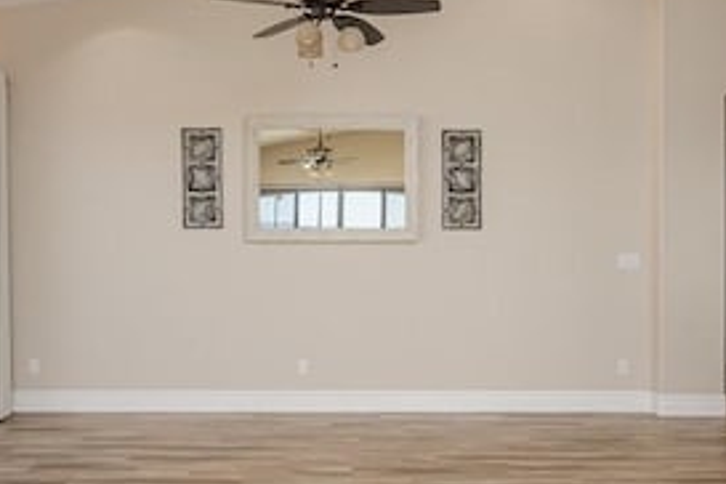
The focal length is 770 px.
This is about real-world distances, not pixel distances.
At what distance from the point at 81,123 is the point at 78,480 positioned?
9.92ft

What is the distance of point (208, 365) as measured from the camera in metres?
6.22

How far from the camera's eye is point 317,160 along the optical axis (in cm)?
626

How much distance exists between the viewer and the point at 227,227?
6236 millimetres

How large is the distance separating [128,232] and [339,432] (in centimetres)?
235

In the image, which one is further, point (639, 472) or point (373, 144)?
point (373, 144)

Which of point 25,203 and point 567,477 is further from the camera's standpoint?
point 25,203

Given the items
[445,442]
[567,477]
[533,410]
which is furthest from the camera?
[533,410]

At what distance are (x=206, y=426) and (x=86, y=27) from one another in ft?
10.9

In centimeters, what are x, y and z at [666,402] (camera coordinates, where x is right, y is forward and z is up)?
(236, 608, -126)

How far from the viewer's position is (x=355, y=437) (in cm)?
540

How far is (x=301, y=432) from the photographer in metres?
5.54

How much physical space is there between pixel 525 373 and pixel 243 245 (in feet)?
8.23

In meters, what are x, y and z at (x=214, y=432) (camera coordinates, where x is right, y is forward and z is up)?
(-1.09, 5.54, -1.38)

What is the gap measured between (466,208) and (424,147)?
1.98 ft

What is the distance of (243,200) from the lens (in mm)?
6229

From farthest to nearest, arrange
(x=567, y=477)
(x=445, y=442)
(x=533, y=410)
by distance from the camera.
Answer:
(x=533, y=410) > (x=445, y=442) > (x=567, y=477)

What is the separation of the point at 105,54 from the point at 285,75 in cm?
148

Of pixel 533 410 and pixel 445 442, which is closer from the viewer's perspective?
pixel 445 442

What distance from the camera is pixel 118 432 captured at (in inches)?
217

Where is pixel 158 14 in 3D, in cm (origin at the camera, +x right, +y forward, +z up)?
(-167, 620, 185)

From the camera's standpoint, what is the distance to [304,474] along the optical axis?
4.50 metres

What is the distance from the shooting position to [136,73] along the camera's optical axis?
6198 millimetres
